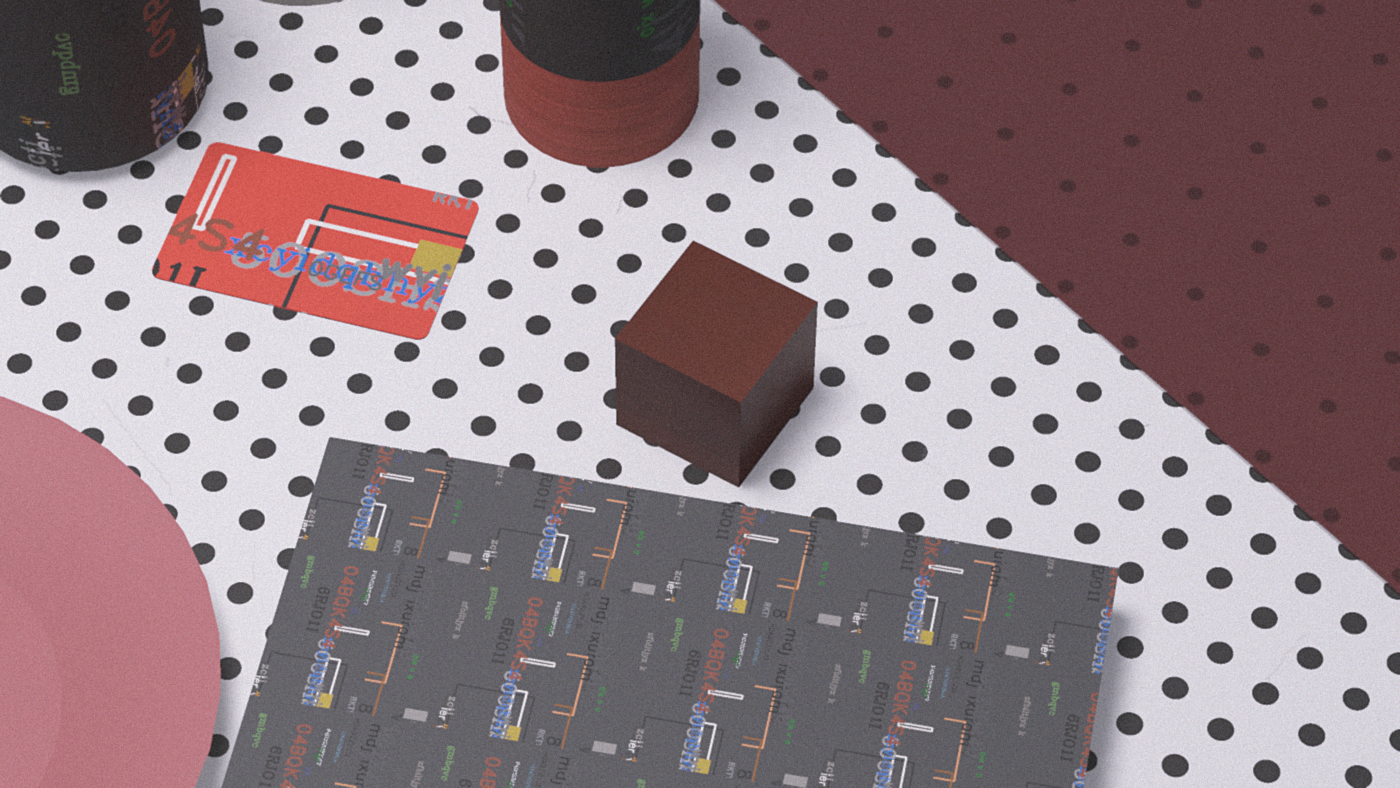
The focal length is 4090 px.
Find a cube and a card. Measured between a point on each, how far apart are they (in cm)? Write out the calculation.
Cube: at (715, 363), depth ~ 113.9 cm
Card: at (316, 240), depth ~ 121.5 cm
Offset in the image plane ~ 12.4 cm
Depth offset = 121.5 - 113.9 = 7.6 cm
Distance = sqrt(offset in the image plane**2 + depth offset**2) = sqrt(12.4**2 + 7.6**2) = 14.5 cm
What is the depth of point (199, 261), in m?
1.210
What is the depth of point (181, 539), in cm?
113.2
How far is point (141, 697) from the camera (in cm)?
110.8
